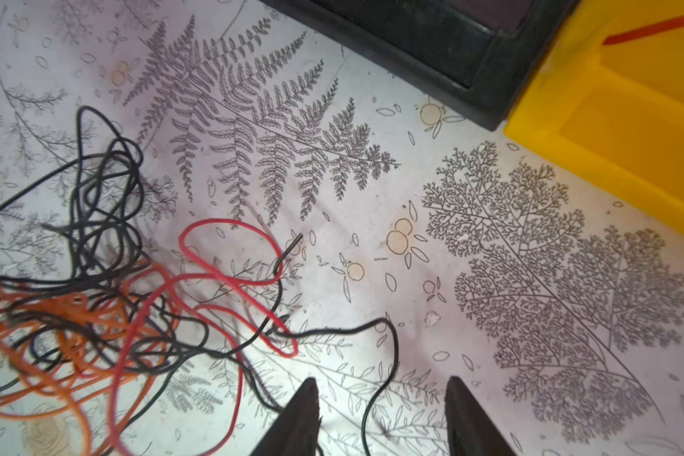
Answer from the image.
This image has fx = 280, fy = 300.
Is the yellow bin at pixel column 646, row 106 less than 200mm from the gripper's fingertips?
=> Yes
